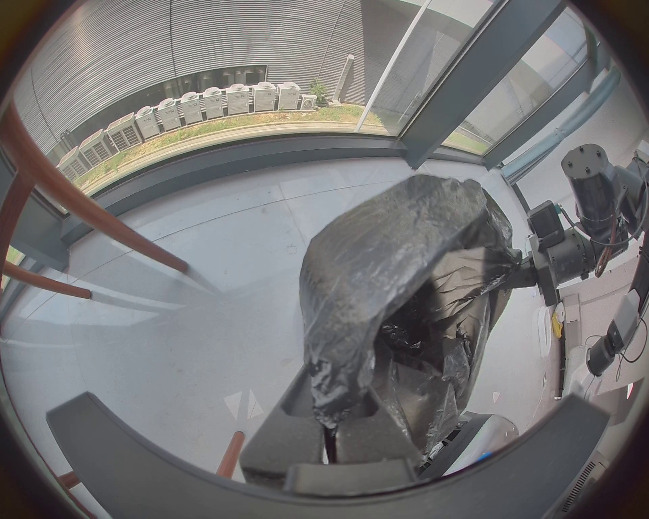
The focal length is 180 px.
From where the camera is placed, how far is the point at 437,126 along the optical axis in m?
0.546

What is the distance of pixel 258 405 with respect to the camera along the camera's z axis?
31.4 cm

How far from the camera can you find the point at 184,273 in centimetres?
35.7

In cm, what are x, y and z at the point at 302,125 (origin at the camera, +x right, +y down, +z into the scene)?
(-7.4, -45.3, 50.2)

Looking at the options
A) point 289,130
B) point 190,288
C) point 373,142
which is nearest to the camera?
point 190,288

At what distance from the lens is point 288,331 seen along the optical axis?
0.389 m

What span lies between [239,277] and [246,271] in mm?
21

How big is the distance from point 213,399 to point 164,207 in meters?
0.518

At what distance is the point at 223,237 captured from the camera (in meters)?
0.413

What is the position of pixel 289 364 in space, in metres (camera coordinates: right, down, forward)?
(-0.080, 0.241, 0.366)

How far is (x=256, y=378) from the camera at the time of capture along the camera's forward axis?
0.335m

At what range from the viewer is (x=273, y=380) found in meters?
0.344

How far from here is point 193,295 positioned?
35.1 cm

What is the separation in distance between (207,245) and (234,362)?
28.7 centimetres

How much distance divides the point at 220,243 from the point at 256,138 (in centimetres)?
35.4

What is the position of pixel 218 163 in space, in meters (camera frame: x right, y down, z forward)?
(-0.299, -0.274, 0.414)

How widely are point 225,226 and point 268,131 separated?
0.337 m

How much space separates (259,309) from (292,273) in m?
0.119

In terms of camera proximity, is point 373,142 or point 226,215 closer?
point 226,215

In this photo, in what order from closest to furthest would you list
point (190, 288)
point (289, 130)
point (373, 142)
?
point (190, 288), point (289, 130), point (373, 142)

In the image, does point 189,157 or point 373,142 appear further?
point 373,142

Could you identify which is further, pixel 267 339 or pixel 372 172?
pixel 372 172

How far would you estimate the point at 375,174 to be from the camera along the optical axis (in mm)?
652
